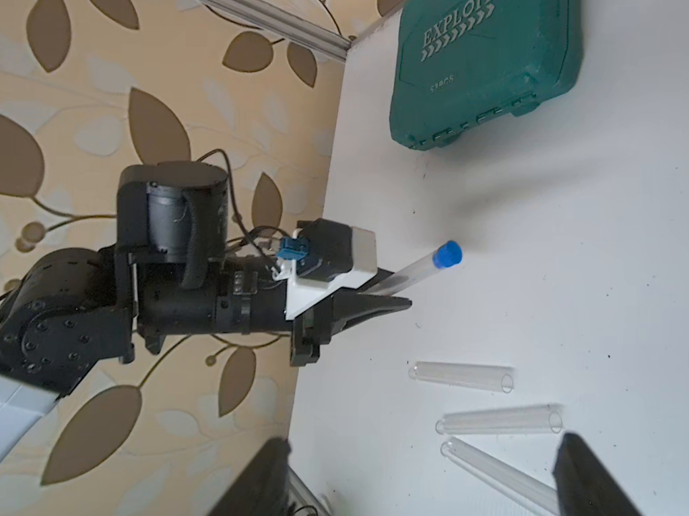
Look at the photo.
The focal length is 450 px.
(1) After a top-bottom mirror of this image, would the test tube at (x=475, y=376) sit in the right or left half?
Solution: Right.
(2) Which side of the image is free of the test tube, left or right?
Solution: Left.
